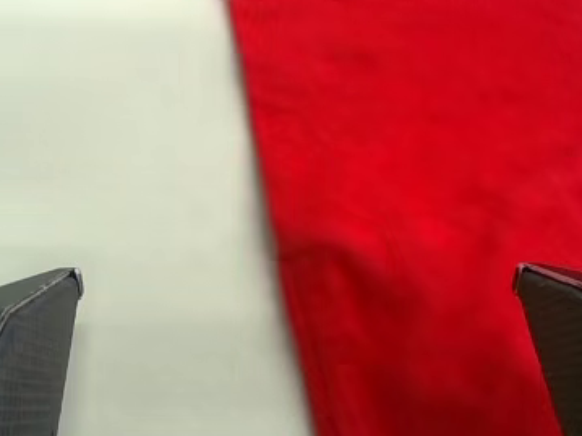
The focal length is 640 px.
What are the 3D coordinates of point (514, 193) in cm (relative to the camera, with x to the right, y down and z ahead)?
(4.3, -0.5, 12.9)

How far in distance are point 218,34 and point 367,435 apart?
0.094 meters

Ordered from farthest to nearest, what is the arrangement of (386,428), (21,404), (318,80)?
(318,80)
(386,428)
(21,404)

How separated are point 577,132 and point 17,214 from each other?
0.117 meters

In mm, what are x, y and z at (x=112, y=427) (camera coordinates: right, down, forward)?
(-29, 34, 100)

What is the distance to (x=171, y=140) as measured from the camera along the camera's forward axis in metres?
0.131

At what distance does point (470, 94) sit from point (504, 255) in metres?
0.043

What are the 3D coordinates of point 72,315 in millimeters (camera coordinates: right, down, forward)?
(-31, 14, 88)

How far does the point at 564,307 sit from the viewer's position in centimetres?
8.9

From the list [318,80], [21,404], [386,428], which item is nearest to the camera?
[21,404]

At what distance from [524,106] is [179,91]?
7.6cm

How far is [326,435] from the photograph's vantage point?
0.334 ft

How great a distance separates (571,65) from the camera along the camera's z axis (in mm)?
155

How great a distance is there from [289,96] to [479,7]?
0.057 m

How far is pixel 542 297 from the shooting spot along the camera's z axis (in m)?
0.094

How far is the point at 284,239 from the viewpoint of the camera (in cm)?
11.8

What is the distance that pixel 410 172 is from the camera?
131mm

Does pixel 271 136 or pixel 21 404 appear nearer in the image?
pixel 21 404

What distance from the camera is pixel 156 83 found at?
13.8 centimetres

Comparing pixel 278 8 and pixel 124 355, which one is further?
pixel 278 8

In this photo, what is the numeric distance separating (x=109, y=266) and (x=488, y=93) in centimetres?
9.1

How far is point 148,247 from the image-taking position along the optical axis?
0.388ft

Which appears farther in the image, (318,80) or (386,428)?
(318,80)
